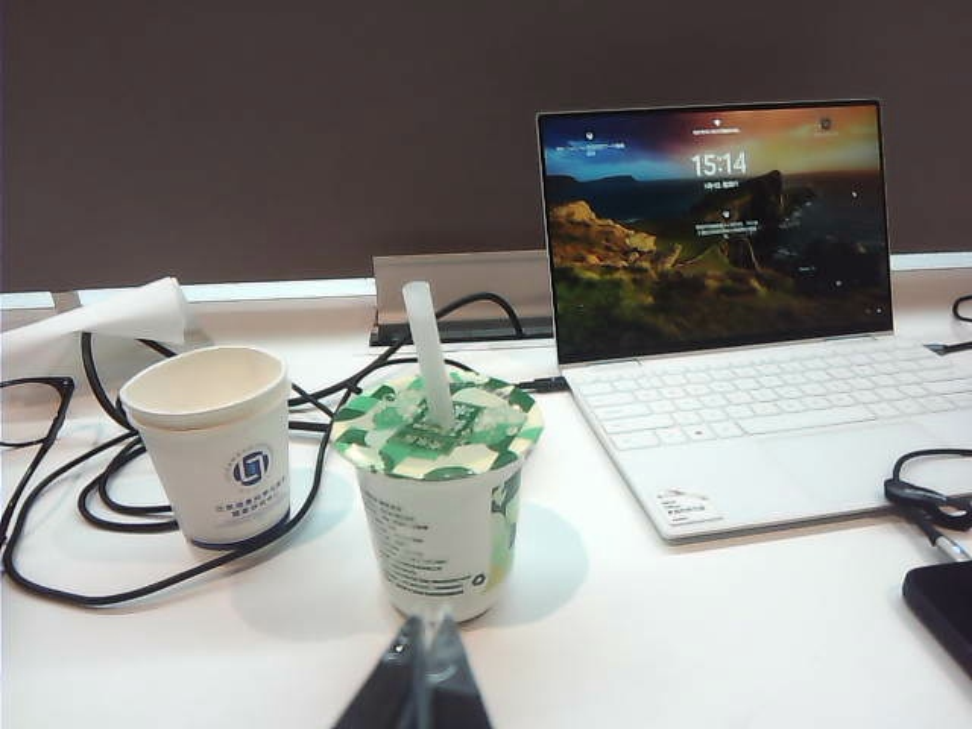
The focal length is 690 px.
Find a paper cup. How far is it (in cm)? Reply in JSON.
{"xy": [214, 439], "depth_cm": 31.9}
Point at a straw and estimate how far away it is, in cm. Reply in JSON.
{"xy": [430, 359], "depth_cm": 27.9}
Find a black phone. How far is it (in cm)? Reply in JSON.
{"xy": [943, 602], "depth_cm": 30.8}
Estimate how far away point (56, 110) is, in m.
0.620
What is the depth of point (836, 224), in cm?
57.8
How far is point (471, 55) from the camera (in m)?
0.628
